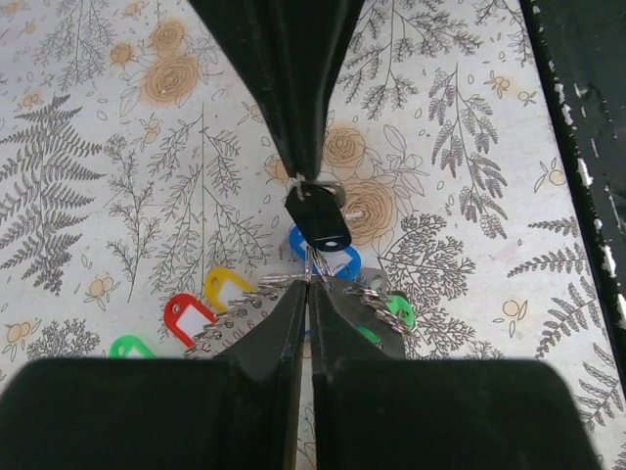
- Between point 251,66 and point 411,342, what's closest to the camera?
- Point 251,66.
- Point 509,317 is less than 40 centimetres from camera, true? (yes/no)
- Yes.
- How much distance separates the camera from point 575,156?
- 19.3 centimetres.
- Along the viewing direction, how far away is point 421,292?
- 18.9 centimetres.
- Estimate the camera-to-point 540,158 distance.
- 19.7 centimetres.
